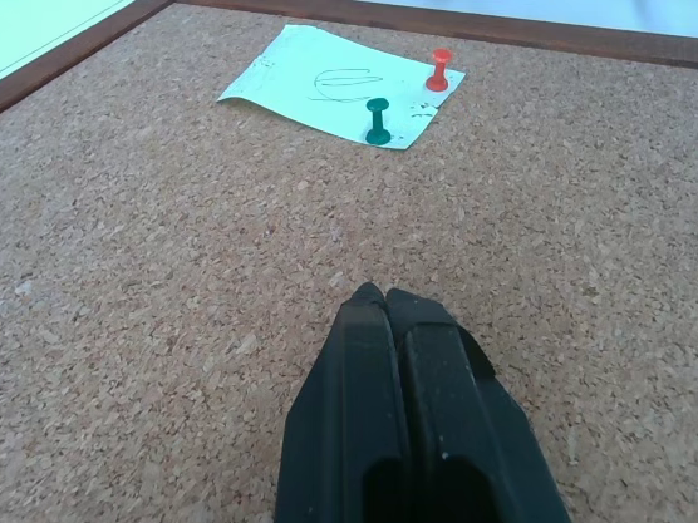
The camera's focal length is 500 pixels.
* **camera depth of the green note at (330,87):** 17.5 cm
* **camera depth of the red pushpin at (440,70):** 16.6 cm
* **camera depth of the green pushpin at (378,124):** 15.1 cm
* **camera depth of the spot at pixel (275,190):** 14.0 cm
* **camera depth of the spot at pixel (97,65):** 20.0 cm
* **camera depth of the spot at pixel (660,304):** 10.7 cm
